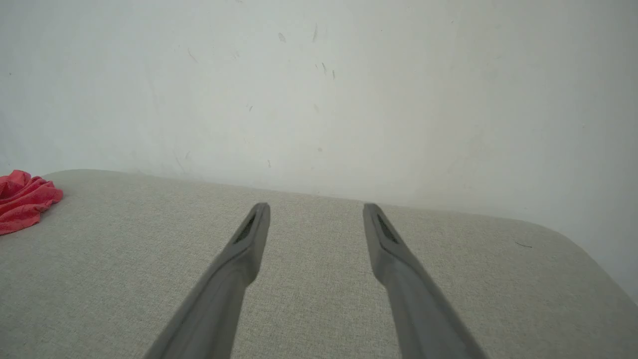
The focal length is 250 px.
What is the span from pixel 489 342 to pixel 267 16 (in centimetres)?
55.3

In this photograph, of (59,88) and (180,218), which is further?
(59,88)

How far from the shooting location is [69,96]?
2.105 feet

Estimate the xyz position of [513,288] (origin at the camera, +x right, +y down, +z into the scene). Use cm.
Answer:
(22.1, 12.5, 26.9)

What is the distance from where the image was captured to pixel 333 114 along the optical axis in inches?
19.61

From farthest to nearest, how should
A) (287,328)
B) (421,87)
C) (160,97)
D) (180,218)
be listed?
(160,97)
(421,87)
(180,218)
(287,328)

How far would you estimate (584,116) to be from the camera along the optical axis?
0.39 metres

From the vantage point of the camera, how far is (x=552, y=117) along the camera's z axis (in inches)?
16.00

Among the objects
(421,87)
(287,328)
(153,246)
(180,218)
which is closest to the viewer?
(287,328)

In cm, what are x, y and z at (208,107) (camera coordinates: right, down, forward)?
(-24.9, -16.1, 55.9)

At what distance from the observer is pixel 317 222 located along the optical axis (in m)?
0.36

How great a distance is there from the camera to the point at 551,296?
0.859 ft

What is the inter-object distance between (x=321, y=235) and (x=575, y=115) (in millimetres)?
473

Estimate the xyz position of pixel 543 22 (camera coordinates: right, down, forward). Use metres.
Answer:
(0.341, -0.235, 0.350)

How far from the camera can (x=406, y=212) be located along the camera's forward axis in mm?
404

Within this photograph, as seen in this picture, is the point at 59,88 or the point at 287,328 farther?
the point at 59,88

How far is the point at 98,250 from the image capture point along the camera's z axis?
0.30 m

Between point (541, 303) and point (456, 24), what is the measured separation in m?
0.40

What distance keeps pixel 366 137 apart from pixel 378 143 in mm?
28

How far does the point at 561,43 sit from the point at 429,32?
0.20m

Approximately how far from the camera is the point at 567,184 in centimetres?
45.1

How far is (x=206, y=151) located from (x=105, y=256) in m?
0.37

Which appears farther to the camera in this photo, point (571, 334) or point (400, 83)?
point (400, 83)
